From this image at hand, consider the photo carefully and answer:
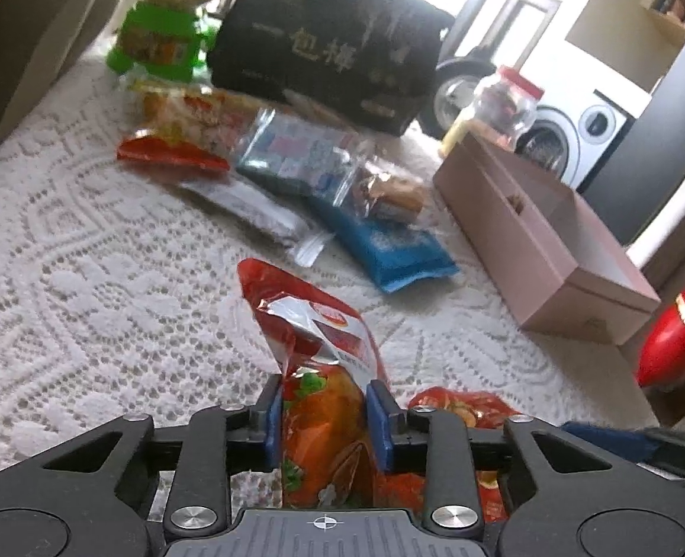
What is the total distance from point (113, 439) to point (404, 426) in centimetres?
6.8

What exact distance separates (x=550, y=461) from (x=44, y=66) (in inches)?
15.21

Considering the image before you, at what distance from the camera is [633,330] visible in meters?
0.391

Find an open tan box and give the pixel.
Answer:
(547, 223)

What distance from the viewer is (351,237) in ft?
0.904

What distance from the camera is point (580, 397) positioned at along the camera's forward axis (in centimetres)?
29.5

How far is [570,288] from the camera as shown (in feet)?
0.970

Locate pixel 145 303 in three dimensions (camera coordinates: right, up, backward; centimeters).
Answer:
(-8.6, -1.1, -18.0)

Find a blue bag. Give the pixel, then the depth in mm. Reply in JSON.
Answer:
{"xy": [393, 246], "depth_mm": 284}

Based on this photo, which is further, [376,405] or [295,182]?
[295,182]

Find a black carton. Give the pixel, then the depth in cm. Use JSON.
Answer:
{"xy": [328, 39], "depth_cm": 38.1}

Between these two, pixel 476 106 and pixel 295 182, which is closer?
pixel 295 182

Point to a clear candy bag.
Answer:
[298,151]

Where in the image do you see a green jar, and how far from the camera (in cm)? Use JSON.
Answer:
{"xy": [162, 33], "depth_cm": 30.4}

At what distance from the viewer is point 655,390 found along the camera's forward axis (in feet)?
4.808

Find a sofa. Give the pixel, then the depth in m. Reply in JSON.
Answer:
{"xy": [44, 9], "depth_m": 0.247}

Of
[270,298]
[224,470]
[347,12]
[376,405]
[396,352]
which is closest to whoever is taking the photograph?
[224,470]

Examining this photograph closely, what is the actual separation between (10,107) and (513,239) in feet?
1.348

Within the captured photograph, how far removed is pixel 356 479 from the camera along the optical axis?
4.99 inches

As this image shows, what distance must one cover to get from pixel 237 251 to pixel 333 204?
0.070 metres

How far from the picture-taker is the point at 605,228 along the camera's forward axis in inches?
17.74

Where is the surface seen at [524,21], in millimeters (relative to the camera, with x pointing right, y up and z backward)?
(1010, 1404, -1987)

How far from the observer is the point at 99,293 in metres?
0.170
